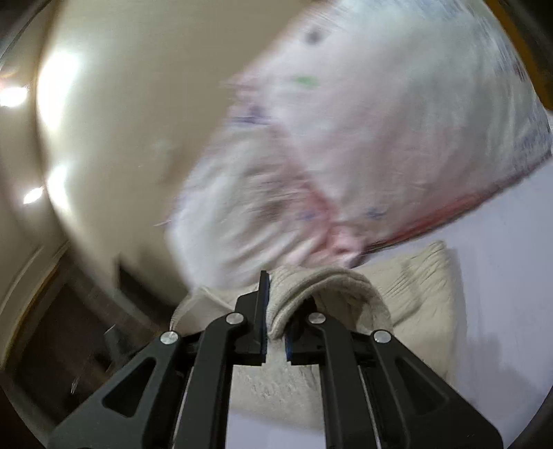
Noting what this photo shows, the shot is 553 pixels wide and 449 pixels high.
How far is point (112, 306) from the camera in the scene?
7.710 ft

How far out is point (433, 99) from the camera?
0.14m

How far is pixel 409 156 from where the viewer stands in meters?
0.20

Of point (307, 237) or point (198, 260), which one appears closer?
point (307, 237)

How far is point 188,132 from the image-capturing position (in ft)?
1.58

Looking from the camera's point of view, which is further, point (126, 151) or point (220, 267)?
point (126, 151)

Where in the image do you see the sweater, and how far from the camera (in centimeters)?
[422,294], 19.2 centimeters

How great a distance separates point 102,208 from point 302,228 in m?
1.08

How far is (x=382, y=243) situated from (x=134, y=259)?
1261 mm

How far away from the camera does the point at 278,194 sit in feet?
1.17

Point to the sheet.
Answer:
(501, 276)

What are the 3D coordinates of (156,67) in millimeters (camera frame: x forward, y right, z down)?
(377, -320, -423)

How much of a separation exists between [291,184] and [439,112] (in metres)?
0.26

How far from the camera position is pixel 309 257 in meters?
0.36

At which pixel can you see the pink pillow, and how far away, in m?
(363,138), 0.216 m

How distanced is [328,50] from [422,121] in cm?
14.1

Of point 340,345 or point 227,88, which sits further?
point 227,88

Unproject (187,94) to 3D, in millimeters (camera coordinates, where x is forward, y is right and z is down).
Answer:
(416, -218, -323)

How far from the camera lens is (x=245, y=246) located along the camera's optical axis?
15.99 inches

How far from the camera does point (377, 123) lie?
195 mm
